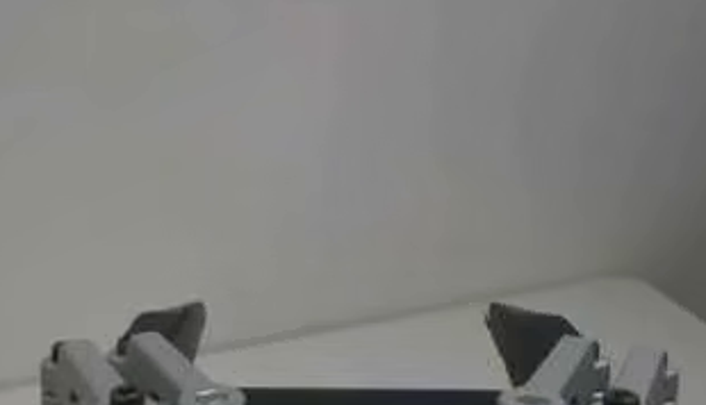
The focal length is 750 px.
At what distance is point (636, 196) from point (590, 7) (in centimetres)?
16.4

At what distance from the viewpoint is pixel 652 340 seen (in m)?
0.550

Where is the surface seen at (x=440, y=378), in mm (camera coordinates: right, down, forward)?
(60, 122, 537)

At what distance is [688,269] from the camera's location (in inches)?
26.19

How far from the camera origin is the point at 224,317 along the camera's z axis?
1.998 ft

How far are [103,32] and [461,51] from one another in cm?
27.2

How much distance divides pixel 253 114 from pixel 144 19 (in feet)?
0.355

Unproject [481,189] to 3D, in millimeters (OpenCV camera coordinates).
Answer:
(103, -11, 614)

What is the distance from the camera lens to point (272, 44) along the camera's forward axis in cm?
55.4

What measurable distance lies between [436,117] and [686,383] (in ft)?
0.828

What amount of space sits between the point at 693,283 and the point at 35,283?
552 millimetres

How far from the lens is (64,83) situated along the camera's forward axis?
54.5 centimetres

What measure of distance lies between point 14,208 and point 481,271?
377mm

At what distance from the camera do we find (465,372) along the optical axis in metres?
0.540

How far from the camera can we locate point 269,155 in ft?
1.896

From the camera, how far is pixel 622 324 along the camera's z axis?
0.577 m

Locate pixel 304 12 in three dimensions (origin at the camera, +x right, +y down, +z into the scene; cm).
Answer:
(-3.8, -14.3, 55.0)

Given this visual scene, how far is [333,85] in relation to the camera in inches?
22.42
